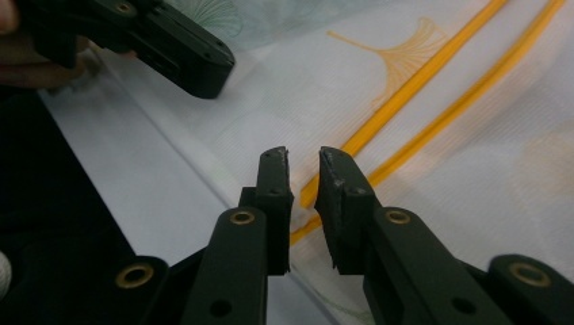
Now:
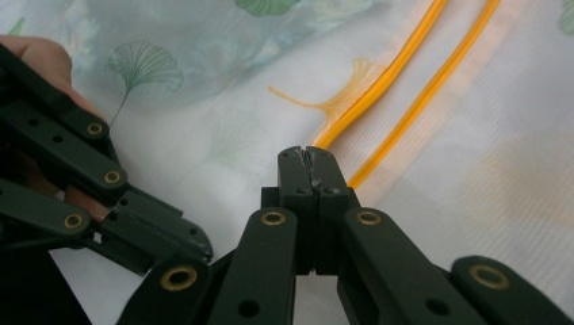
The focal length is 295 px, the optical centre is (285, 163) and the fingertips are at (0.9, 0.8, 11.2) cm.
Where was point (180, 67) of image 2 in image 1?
[240, 14]
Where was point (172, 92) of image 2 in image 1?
[231, 38]
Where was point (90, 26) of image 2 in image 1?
out of view
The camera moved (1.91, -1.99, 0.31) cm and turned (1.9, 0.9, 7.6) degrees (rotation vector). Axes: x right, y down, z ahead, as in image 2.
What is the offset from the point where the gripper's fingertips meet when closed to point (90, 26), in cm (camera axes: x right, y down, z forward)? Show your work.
Match in image 1: out of view, so can't triangulate
Depth by eye ≈ 19.9 cm
Right of the camera ≈ -13.4 cm
Down from the camera ≈ -9.4 cm
Offset = (right, down, depth) - fingertips = (-13.4, -9.4, 19.9) - (0.9, 0.8, 11.2) = (-14.3, -10.2, 8.7) cm
Between the fingers? no
